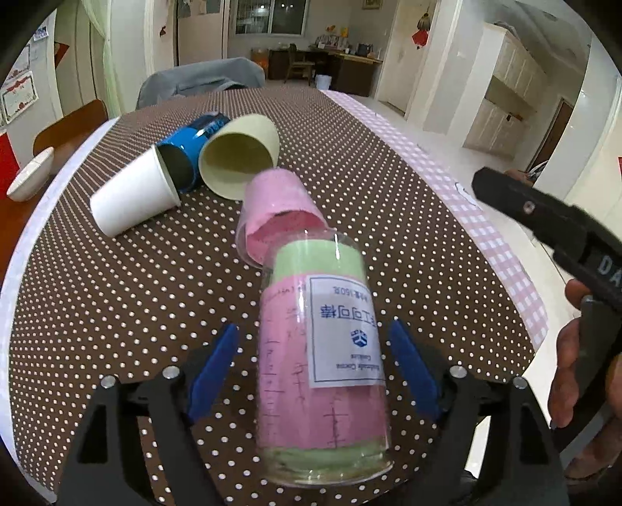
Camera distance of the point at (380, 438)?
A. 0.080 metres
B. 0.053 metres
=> A.
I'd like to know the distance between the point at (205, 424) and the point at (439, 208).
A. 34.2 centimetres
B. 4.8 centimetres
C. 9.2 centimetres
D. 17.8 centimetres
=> A.
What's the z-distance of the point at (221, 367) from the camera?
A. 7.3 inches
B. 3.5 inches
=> B.
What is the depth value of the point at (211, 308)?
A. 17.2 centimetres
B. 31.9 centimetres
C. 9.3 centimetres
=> A.
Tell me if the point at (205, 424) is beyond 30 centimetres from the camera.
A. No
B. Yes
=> A.
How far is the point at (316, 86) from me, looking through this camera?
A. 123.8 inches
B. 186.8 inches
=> A.
